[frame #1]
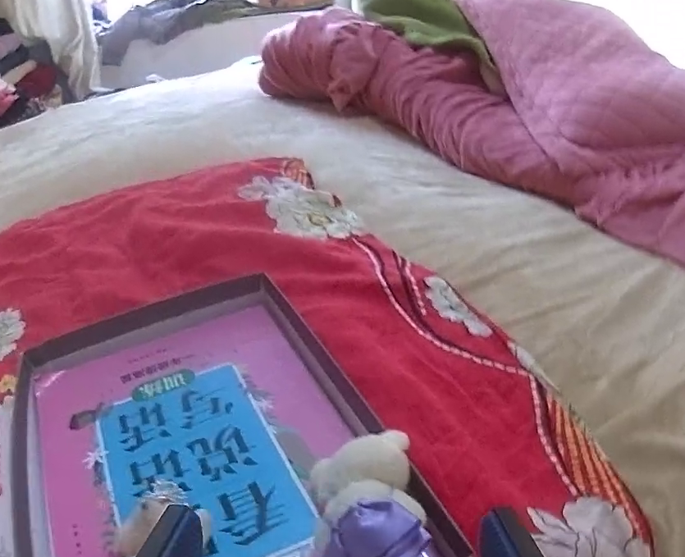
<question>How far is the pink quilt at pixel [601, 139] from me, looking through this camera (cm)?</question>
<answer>62.7 cm.</answer>
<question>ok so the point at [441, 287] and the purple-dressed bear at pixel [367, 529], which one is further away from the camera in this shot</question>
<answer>The point at [441, 287].</answer>
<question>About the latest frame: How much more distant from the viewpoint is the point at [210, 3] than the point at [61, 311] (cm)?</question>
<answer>213.2 cm.</answer>
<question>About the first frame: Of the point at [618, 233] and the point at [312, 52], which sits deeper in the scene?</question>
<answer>The point at [312, 52].</answer>
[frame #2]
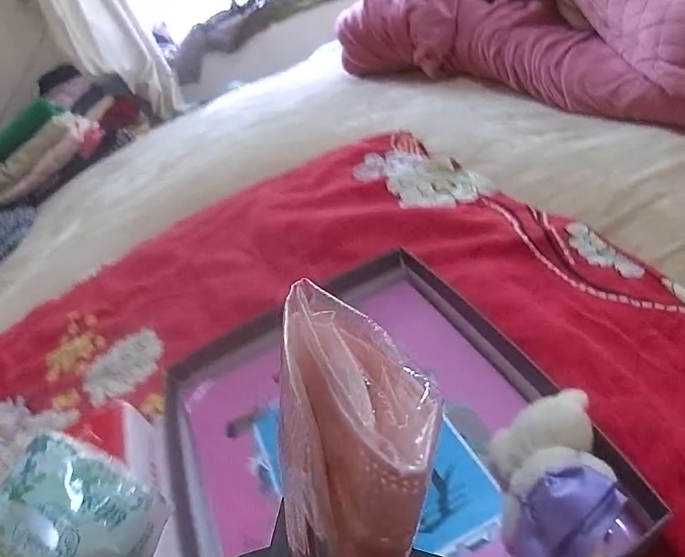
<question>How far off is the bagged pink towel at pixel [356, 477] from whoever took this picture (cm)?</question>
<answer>6.4 cm.</answer>
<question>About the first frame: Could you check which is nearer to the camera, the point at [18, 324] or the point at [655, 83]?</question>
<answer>The point at [18, 324].</answer>
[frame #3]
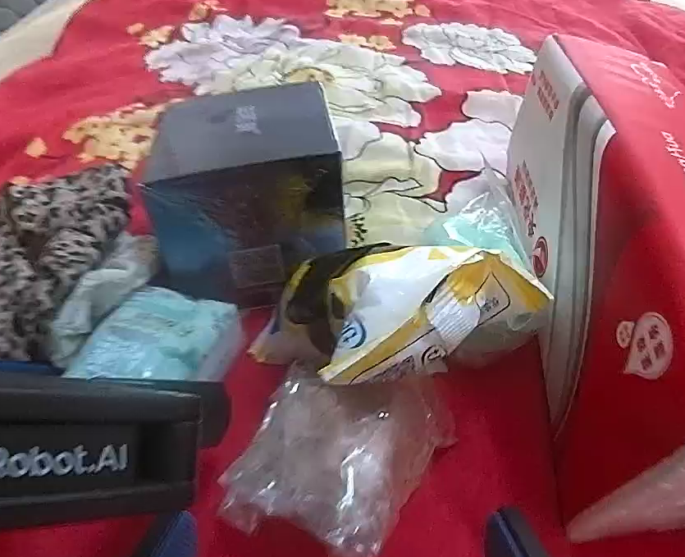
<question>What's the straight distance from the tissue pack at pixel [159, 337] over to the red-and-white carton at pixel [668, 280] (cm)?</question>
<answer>15.7 cm.</answer>
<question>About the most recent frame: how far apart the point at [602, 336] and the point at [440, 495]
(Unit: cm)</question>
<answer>7.1 cm.</answer>
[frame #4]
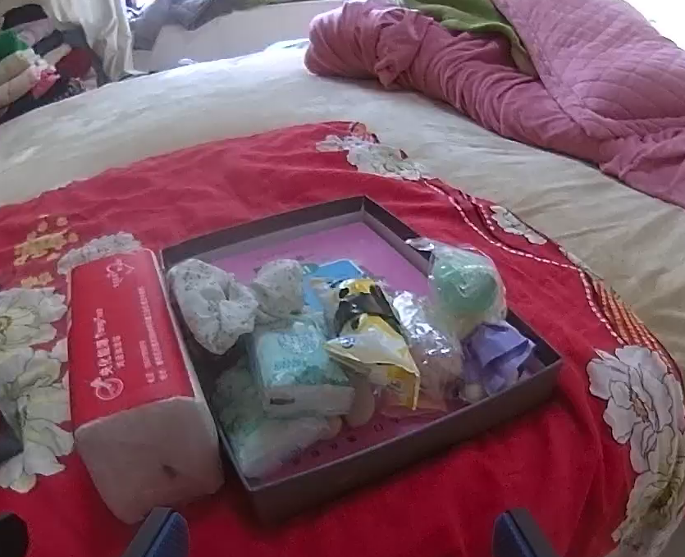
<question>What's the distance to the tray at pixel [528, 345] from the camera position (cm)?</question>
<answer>31.5 cm.</answer>
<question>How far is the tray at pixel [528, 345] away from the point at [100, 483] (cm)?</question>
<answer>27.7 cm.</answer>
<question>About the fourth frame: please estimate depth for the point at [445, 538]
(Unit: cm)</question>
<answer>25.0 cm.</answer>
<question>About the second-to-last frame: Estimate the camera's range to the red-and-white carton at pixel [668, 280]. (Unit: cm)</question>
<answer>10.5 cm.</answer>
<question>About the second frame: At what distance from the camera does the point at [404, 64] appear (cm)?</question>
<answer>105.6 cm.</answer>
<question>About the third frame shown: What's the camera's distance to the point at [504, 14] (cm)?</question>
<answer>42.9 cm.</answer>
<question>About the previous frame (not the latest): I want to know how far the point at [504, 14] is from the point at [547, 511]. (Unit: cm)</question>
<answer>45.0 cm.</answer>
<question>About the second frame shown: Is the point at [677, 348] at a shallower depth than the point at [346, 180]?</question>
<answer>Yes.</answer>
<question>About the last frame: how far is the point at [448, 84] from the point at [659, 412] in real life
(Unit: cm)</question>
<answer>80.2 cm.</answer>
